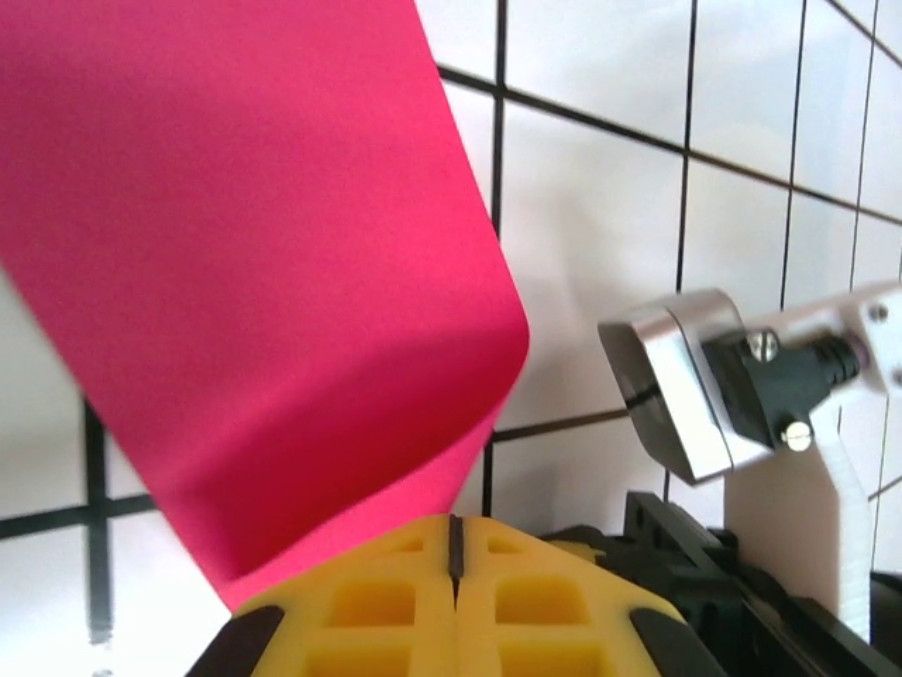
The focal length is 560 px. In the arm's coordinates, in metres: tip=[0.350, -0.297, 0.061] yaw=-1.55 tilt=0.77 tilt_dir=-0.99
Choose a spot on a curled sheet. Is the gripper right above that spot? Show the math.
Curled sheet: pixel (269, 267)
Going straight down, the gripper lands at: (320, 472)
Gap right in the picture ≈ -0.012 m
Gap up in the picture ≈ 0.048 m
Picture right, in the arm's axes = (cos(yaw), sin(yaw)) = (cos(-1.55), sin(-1.55)) = (0.021, -1.000)
Picture up, in the arm's axes = (-sin(yaw), cos(yaw)) = (1.000, 0.021)
Move = gap right × picture right + gap up × picture up = -0.012 × (0.021, -1.000) + 0.048 × (1.000, 0.021) = (0.048, 0.013) m
New position = tip + move = (0.350, -0.297) + (0.048, 0.013) = (0.398, -0.284) m
Length of the move = √(0.048² + 0.013²) = 0.050 m
Lined up (within 0.02 m)? 0.050 ≥ 0.02, so no
